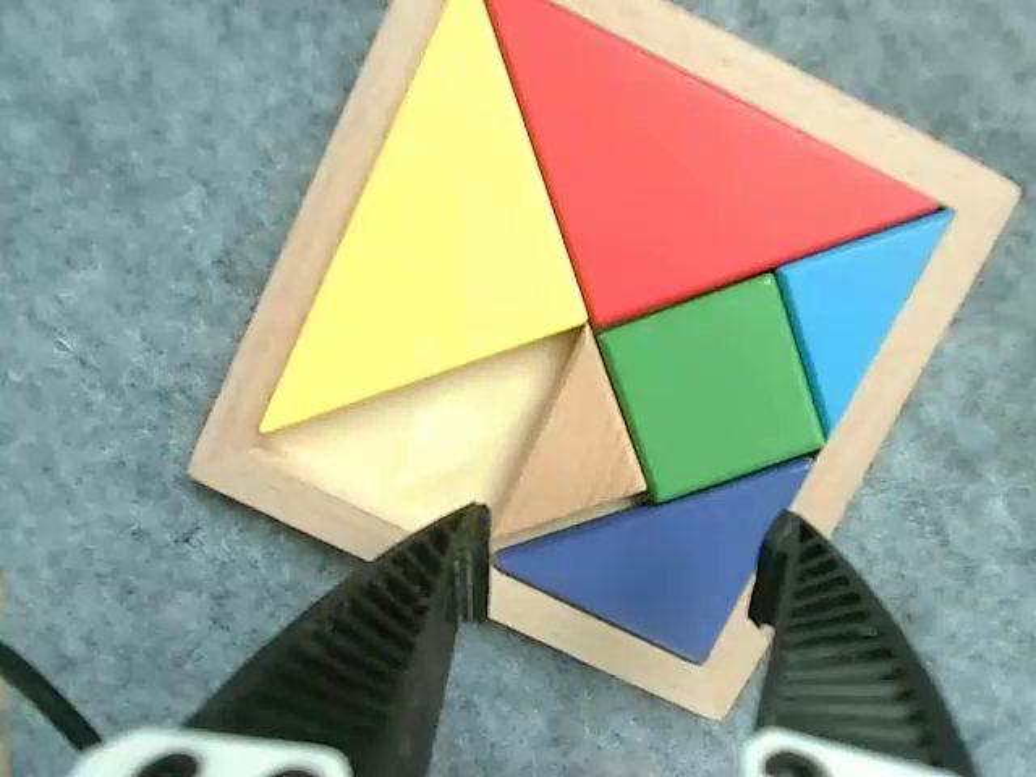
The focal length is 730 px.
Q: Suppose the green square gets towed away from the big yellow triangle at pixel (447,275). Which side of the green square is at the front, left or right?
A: Right
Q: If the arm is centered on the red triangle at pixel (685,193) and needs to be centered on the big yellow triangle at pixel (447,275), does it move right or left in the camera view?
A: Left
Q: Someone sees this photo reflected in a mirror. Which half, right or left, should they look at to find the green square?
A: Left
